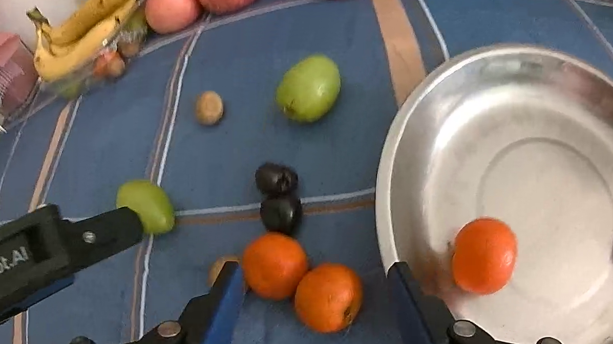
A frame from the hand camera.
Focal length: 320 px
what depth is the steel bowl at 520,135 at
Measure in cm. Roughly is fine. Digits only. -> 17
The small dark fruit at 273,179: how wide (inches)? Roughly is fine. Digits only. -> 1
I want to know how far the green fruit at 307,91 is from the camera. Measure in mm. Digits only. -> 192
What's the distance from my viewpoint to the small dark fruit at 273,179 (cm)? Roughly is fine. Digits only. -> 18
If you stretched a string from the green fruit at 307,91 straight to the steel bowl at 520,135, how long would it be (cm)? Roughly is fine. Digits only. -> 14
